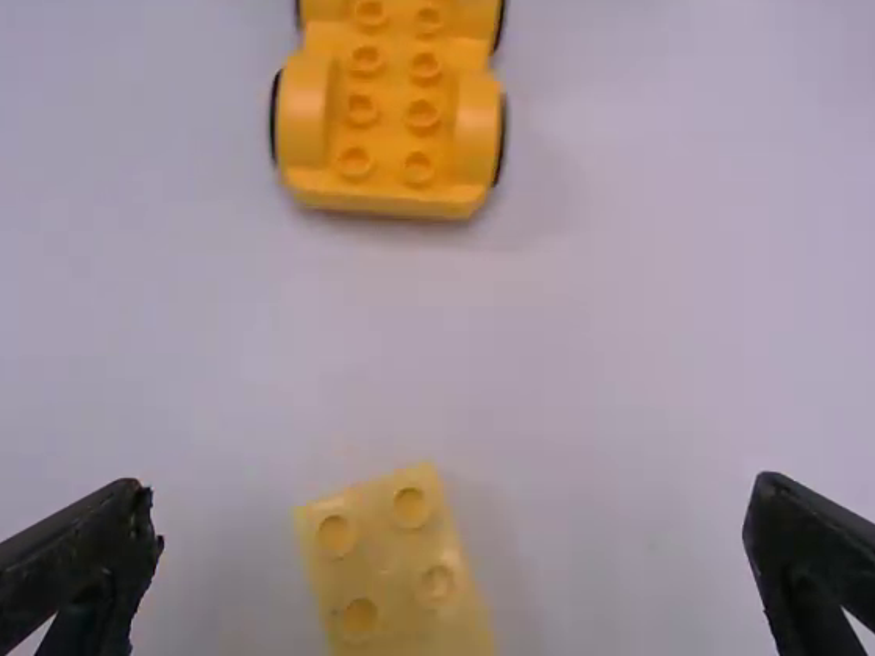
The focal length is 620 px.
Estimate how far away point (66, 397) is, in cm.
14.6
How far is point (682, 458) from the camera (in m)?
0.16
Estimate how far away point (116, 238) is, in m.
0.16
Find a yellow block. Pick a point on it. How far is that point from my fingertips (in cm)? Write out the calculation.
Where the fingertips would meet: pixel (450, 513), depth: about 9.5 cm
Yellow block: pixel (389, 577), depth: about 12.2 cm
Forward = object depth - fingertip depth = 12.2 - 9.5 = 2.7 cm
Right of the fingertips: about -1.2 cm
Down from the fingertips: about 2.3 cm
Distance = sqrt(forward^2 + right^2 + down^2) = sqrt(2.7^2 + (-1.2)^2 + 2.3^2) = 3.7 cm
